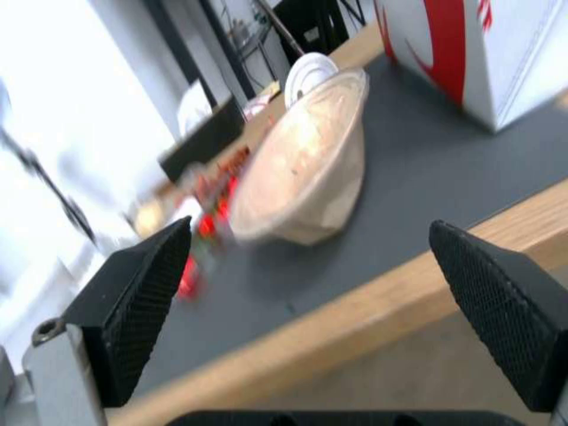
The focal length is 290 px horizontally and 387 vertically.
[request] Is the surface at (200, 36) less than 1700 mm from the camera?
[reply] yes
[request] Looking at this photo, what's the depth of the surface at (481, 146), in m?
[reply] around 0.239 m
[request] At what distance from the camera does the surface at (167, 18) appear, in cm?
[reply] around 86.3 cm
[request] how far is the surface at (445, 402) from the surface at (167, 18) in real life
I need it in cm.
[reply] around 121.5 cm
